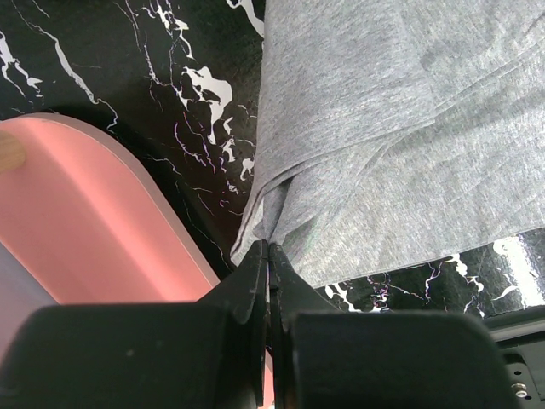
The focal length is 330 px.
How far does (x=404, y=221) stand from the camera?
25.8 cm

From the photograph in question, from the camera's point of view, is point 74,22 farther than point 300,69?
Yes

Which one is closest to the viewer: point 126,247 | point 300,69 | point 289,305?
point 289,305

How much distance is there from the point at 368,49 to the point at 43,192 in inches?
10.77

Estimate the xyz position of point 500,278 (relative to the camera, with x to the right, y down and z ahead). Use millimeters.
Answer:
(192, 60, 279)

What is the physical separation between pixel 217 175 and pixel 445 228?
0.611ft

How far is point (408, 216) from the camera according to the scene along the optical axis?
0.837 feet

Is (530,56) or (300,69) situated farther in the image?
(530,56)

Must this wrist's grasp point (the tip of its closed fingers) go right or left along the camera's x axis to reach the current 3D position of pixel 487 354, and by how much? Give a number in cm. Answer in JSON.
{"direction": "right", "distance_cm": 2.2}

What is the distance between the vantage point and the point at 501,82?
8.01 inches

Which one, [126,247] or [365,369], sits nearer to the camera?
[365,369]

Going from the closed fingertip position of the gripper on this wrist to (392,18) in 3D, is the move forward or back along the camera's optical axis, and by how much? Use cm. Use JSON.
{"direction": "forward", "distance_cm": 3.1}

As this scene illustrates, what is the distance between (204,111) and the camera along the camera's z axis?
0.251 m

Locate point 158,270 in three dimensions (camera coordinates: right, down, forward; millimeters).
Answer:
(-104, 57, 298)

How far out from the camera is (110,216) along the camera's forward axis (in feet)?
0.912

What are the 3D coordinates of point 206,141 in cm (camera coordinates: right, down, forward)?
(-5.3, -5.2, 26.3)

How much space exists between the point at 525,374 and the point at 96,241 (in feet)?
1.397

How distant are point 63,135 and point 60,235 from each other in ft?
0.330

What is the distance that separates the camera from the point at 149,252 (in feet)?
0.952

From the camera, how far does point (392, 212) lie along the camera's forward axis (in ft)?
0.839

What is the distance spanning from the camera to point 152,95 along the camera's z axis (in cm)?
25.2

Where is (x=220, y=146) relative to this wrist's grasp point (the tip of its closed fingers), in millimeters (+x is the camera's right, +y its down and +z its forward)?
(-40, -68, 113)

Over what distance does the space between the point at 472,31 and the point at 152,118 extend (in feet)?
0.738

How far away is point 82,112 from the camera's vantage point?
0.268 m

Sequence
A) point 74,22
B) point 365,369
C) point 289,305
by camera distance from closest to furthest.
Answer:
1. point 365,369
2. point 289,305
3. point 74,22

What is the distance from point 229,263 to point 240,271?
0.217 metres

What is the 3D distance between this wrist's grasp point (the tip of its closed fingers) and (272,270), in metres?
0.041
